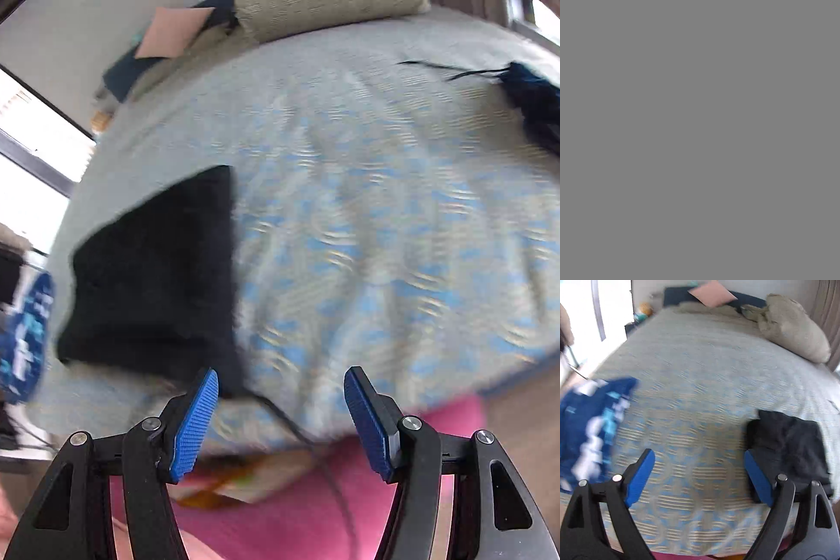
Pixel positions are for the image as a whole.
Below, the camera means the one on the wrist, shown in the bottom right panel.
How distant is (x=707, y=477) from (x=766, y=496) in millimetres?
182

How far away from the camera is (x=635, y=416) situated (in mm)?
297

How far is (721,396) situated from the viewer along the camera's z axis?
36.0 centimetres

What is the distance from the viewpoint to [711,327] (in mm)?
739

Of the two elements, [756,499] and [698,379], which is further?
[698,379]

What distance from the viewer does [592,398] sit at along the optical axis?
0.723 feet

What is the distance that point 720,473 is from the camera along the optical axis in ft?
0.799

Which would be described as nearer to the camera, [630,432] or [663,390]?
[630,432]

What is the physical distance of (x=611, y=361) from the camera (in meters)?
0.429

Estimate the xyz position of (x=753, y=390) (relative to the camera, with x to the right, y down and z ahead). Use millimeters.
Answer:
(169, -94, 393)

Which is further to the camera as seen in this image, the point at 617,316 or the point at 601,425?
the point at 617,316

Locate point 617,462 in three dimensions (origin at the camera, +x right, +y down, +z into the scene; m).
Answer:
(-0.171, 0.089, 0.229)

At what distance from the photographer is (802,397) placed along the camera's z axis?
418 millimetres

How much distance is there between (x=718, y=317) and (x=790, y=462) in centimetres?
129.5

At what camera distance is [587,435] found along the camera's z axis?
177 mm

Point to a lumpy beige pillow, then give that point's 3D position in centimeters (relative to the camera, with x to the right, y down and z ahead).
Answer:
(794, 329), at (64.4, -60.2, 56.6)

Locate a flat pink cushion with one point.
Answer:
[712,295]

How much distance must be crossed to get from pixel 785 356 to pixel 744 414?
63.8cm

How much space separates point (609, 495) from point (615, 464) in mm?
218

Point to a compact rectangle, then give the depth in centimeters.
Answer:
(790, 443), 25.2 centimeters
